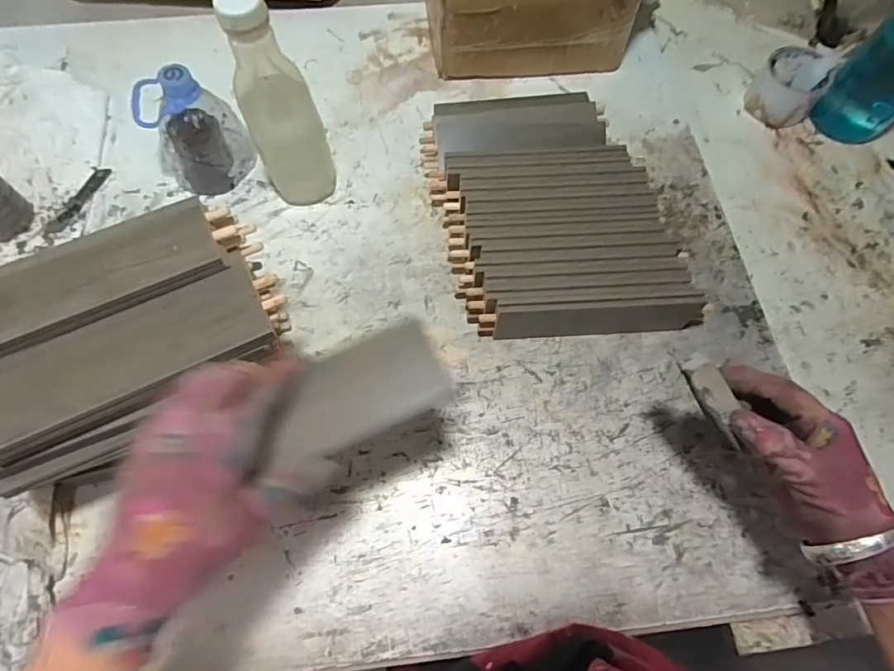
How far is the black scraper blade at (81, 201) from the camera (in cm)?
58.5
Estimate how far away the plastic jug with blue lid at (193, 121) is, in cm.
55.1
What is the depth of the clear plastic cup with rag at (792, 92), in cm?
66.1
